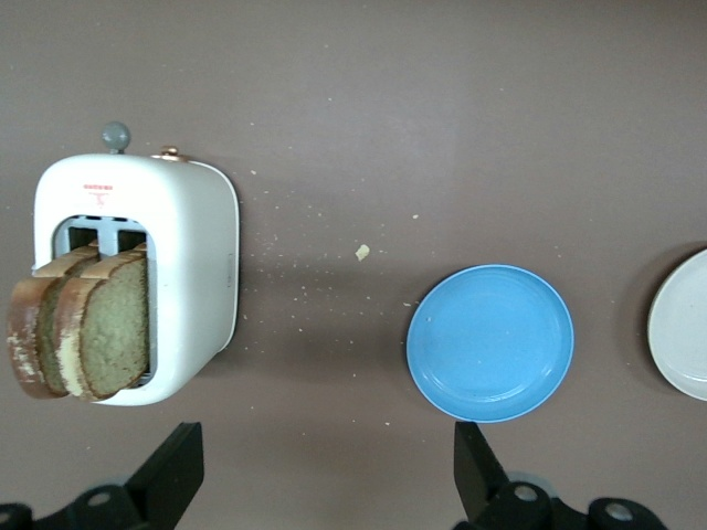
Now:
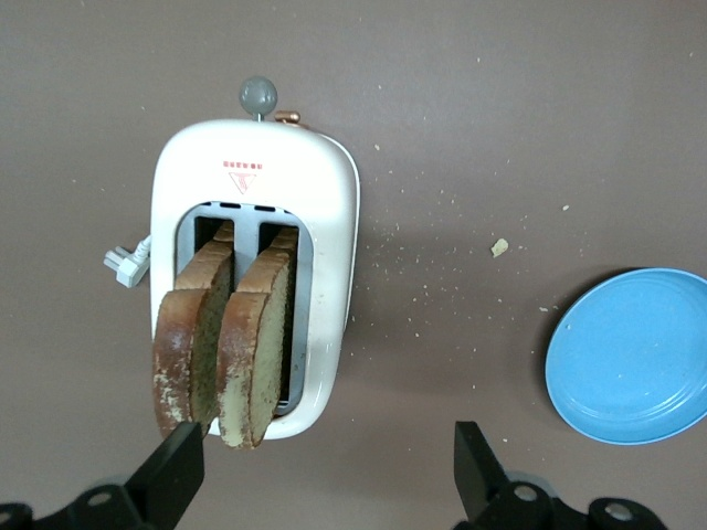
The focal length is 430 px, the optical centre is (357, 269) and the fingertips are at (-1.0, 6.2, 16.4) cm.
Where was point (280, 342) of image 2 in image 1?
[139, 323]
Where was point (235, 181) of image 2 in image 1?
[94, 199]
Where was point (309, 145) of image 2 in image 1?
[148, 171]
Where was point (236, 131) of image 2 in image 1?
[94, 162]
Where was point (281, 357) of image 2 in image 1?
[142, 336]
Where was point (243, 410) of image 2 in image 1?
[76, 363]
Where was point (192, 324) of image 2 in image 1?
[38, 299]
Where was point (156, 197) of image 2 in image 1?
[37, 212]
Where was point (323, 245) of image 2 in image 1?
[164, 246]
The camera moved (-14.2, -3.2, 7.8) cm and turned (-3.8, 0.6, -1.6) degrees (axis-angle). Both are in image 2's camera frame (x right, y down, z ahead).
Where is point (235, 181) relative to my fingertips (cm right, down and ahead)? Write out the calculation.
Same point in image 1: (94, 199)
Lens distortion: small
Corrected for the turn = (94, 199) rotated by (3.8, -0.6, 1.6) degrees = (87, 161)
Disparity in x = 87 - 235 = -148 px
Pixels from centre = 87 - 357 = -270 px
Depth = (focal length × move right - pixels from centre × move ahead) / disparity = (430 × (-14.2) - (-270) × 7.8) / (-148) = (-6106 - (-2106)) / (-148) = -4000 / (-148) = 27.0 cm
Right of the camera = (x - centre x) × depth / focal length = (235 - 357) × 27.0 / 430 = -7.7 cm
Down from the camera = (y - centre y) × depth / focal length = (181 - 269) × 27.0 / 430 = -5.5 cm
From the fingertips = (right, down, depth) - fingertips = (-7.7, -5.5, 27.0) - (-1.0, 6.2, 16.4) = (-6.7, -11.7, 10.6) cm
Between the fingers? no
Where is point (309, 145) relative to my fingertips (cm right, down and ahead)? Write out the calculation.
Same point in image 1: (148, 171)
Lens distortion: small
Corrected for the turn = (148, 171) rotated by (3.8, -0.6, 1.6) degrees = (142, 134)
Disparity in x = 142 - 309 = -167 px
Pixels from centre = 142 - 357 = -215 px
Depth = (focal length × move right - pixels from centre × move ahead) / disparity = (430 × (-14.2) - (-215) × 7.8) / (-167) = (-6106 - (-1677)) / (-167) = -4429 / (-167) = 26.5 cm
Right of the camera = (x - centre x) × depth / focal length = (309 - 357) × 26.5 / 430 = -3.0 cm
Down from the camera = (y - centre y) × depth / focal length = (145 - 269) × 26.5 / 430 = -7.6 cm
From the fingertips = (right, down, depth) - fingertips = (-3.0, -7.6, 26.5) - (-1.0, 6.2, 16.4) = (-2.0, -13.8, 10.1) cm
Between the fingers? no
